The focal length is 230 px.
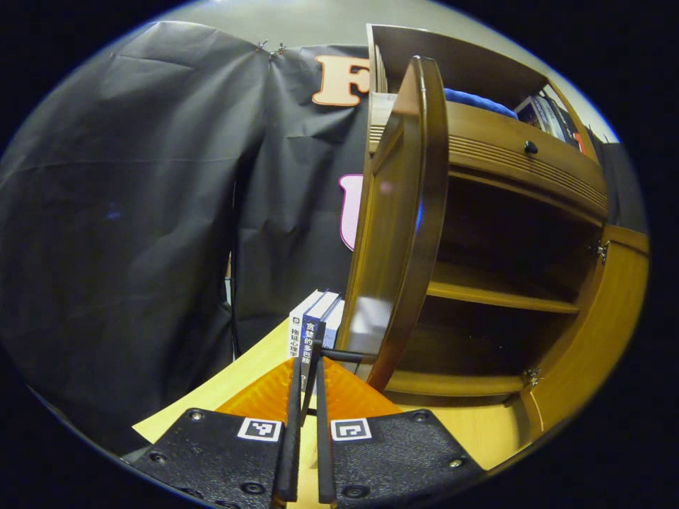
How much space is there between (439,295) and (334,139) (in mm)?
612

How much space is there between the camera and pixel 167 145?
0.362 metres

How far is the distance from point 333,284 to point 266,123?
0.667 metres

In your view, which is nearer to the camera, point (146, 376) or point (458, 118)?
point (458, 118)

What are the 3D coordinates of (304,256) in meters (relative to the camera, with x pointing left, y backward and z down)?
(0.117, -0.753, 0.007)

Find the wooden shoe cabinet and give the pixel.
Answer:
(517, 163)

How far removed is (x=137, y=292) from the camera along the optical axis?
370mm

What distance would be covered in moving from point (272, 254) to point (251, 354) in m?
0.377

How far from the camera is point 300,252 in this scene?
0.749 m

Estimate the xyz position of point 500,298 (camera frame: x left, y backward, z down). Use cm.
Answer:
(-30.9, -34.3, 9.2)

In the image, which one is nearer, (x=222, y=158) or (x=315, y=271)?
(x=222, y=158)

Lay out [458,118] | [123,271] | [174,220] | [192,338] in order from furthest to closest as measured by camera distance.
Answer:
[192,338], [174,220], [123,271], [458,118]

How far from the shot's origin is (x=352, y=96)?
613 millimetres

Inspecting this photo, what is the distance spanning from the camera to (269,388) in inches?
3.57

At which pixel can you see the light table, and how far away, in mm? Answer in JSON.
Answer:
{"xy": [213, 395], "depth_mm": 395}

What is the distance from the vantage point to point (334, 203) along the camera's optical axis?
2.334ft

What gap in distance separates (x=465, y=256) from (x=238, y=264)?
2.342ft

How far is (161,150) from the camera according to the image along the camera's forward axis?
35.1 centimetres

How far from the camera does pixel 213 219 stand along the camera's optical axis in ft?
1.725
